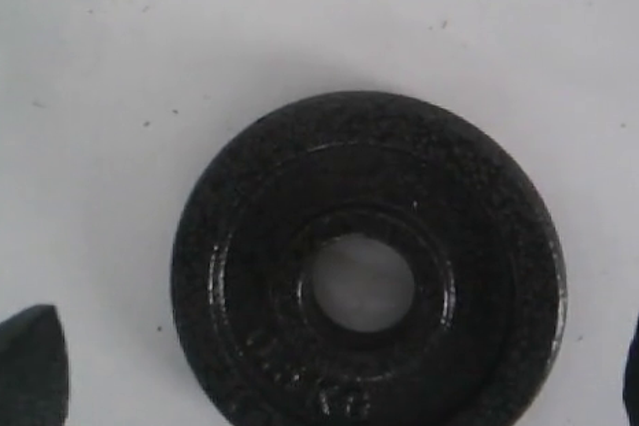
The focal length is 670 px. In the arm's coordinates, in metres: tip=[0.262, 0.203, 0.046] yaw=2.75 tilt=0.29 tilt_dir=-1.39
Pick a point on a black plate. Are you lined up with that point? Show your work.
Black plate: pixel (368, 284)
Going straight down, the gripper lands at: (379, 275)
Gap right in the image ≈ -0.003 m
Gap up in the image ≈ -0.002 m
Image right, in the arm's axes = (cos(yaw), sin(yaw)) = (cos(2.75), sin(2.75)) = (-0.924, 0.382)
Image up, in the arm's axes = (-sin(yaw), cos(yaw)) = (-0.382, -0.924)
Move = gap right × image right + gap up × image up = -0.003 × (-0.924, 0.382) + (-0.002) × (-0.382, -0.924) = (0.004, 0.001) m
New position = tip + move = (0.262, 0.203) + (0.004, 0.001) = (0.266, 0.204) m
Length of the move = √(0.004² + 0.001²) = 0.004 m
Lined up (within 0.02 m)? 0.004 < 0.02, so yes
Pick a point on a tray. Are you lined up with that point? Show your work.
Tray: pixel (602, 8)
Going straight down, the gripper lands at: (379, 275)
Gap right in the image ≈ 0.050 m
Gap up in the image ≈ 0.065 m
Image right, in the arm's axes = (cos(yaw), sin(yaw)) = (cos(2.75), sin(2.75)) = (-0.924, 0.382)
Image up, in the arm's axes = (-sin(yaw), cos(yaw)) = (-0.382, -0.924)
Move = gap right × image right + gap up × image up = 0.050 × (-0.924, 0.382) + 0.065 × (-0.382, -0.924) = (-0.071, -0.041) m
New position = tip + move = (0.262, 0.203) + (-0.071, -0.041) = (0.191, 0.162) m
Length of the move = √((-0.071)² + (-0.041)²) = 0.082 m
Lined up (within 0.02 m)? 0.082 ≥ 0.02, so no
